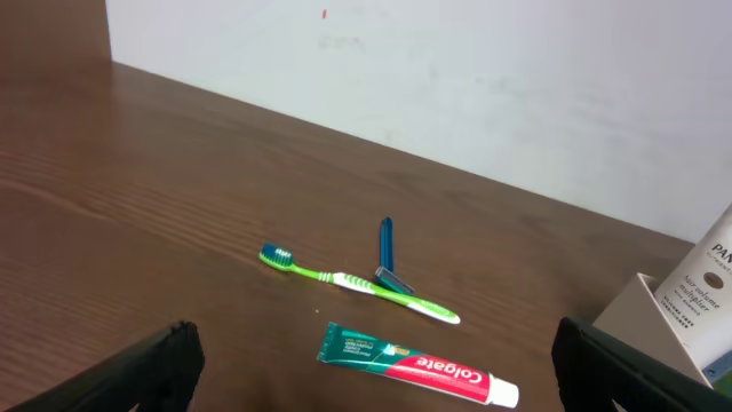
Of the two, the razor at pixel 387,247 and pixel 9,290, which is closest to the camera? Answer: pixel 9,290
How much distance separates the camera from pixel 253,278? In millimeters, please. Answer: approx. 315mm
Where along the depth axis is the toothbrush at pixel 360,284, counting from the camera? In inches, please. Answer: approx. 13.0in
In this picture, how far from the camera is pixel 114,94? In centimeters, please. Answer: approx. 53.5cm
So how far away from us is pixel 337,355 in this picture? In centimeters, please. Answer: approx. 26.5cm
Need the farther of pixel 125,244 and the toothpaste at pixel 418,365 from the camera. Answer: pixel 125,244
